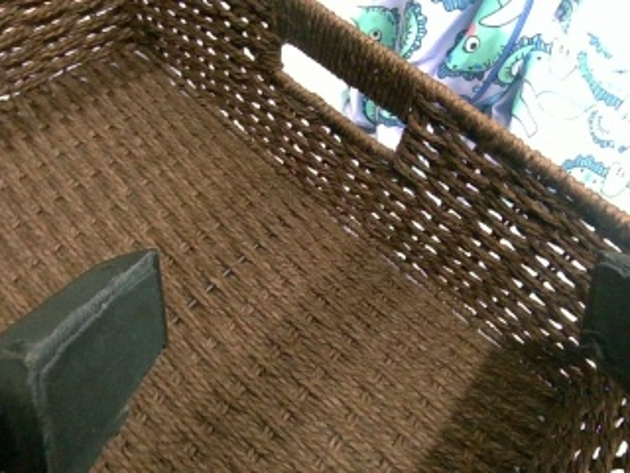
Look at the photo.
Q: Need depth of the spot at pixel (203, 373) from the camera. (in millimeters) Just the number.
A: 216
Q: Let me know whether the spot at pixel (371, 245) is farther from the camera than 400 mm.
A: no
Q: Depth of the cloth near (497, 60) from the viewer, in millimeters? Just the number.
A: 244
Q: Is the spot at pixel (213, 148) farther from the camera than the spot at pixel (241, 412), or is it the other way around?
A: spot at pixel (213, 148)
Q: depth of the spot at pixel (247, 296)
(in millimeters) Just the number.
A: 238
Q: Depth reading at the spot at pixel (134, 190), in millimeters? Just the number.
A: 262
